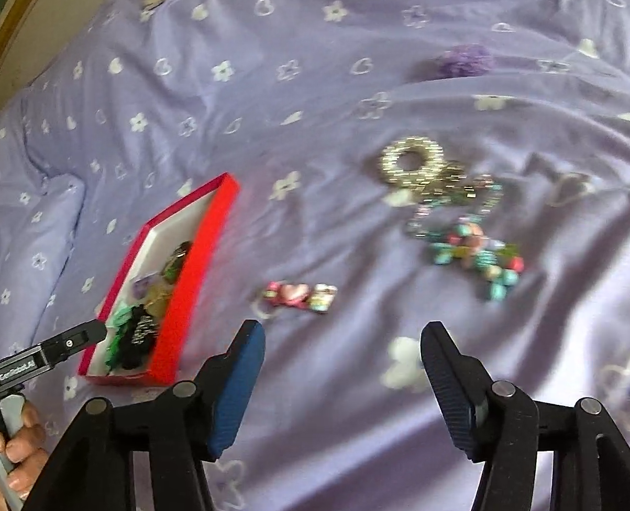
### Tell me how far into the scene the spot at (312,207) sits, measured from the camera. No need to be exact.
31 centimeters.

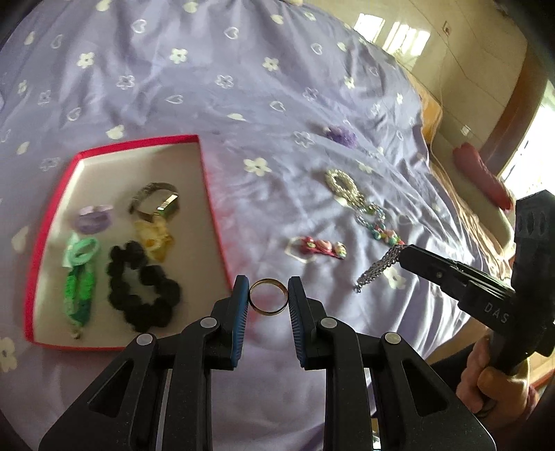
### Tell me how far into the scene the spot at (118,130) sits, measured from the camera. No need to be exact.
30 centimeters.

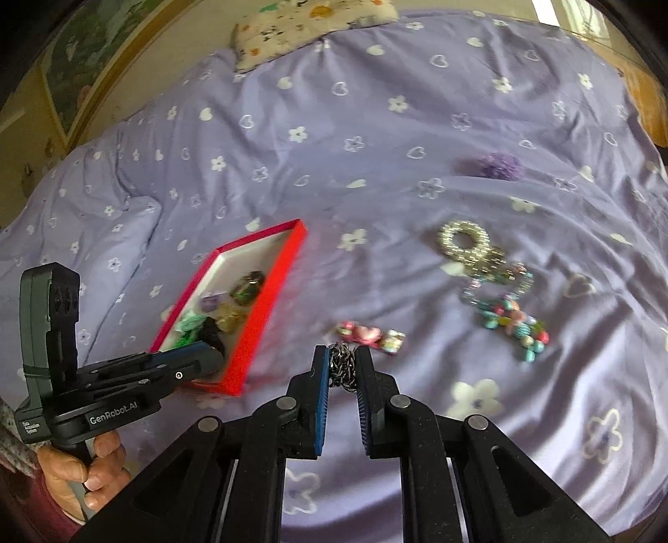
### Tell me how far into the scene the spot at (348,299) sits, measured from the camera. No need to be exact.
28 centimeters.

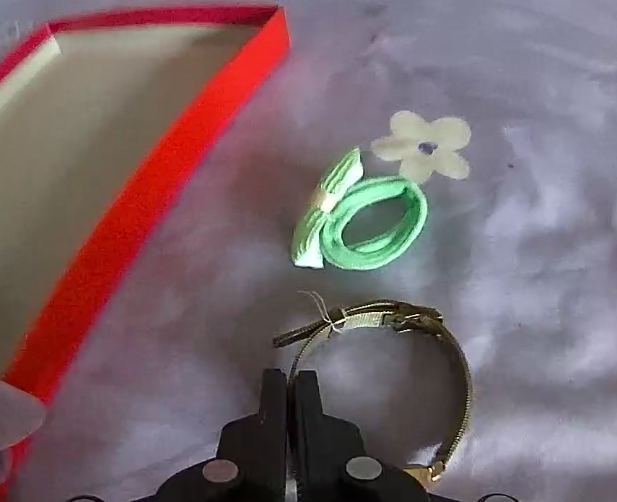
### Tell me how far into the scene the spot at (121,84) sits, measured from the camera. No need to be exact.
23 centimeters.

